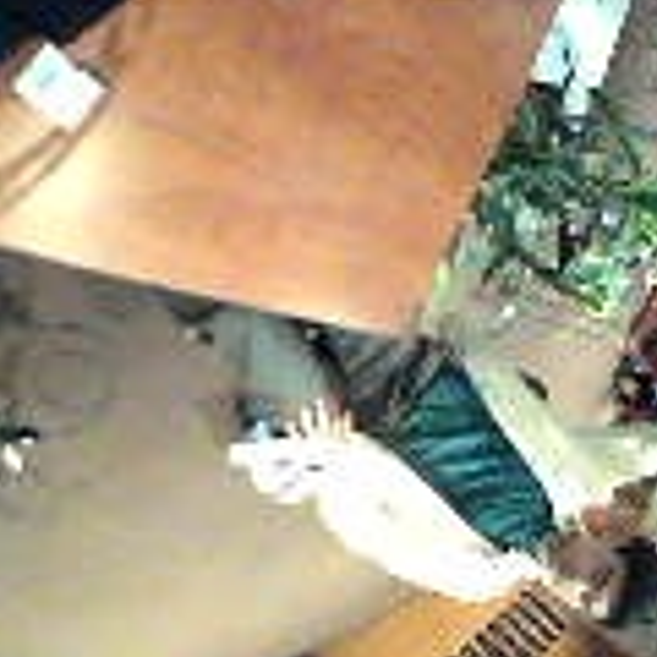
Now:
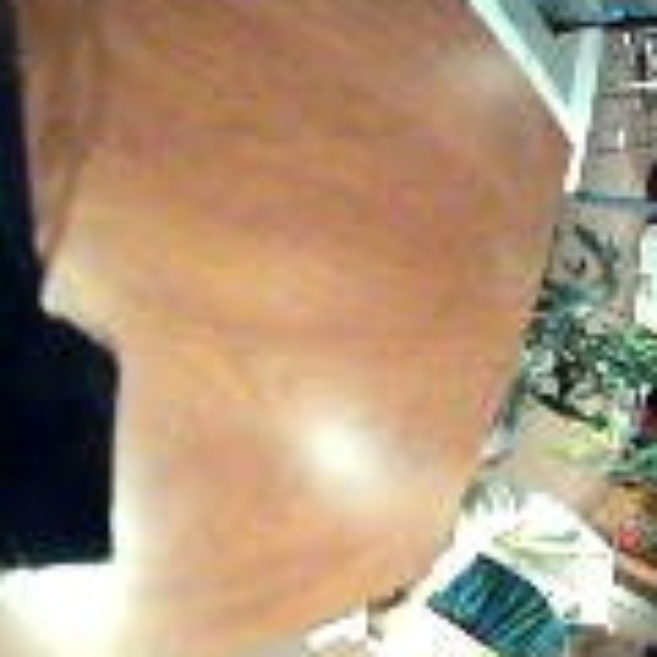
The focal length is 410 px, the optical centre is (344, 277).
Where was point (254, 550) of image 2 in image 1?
[228, 114]
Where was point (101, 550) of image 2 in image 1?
[94, 16]
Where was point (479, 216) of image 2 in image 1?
out of view
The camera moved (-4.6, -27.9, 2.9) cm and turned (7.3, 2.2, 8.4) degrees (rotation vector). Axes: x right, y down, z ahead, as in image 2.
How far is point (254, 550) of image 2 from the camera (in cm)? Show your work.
Match in image 1: (228, 114)
Lens distortion: too large to triangulate
Depth by eye ≈ 27.4 cm
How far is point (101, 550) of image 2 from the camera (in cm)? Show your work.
Match in image 1: (94, 16)
Lens distortion: too large to triangulate
Depth by eye ≈ 19.4 cm
